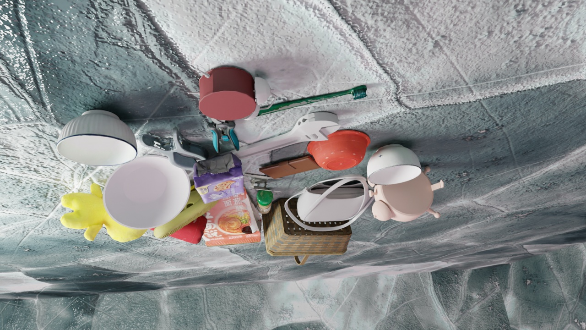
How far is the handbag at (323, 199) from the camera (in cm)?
106.6
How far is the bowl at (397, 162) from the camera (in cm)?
90.4
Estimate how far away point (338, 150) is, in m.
0.836
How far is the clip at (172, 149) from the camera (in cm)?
80.5
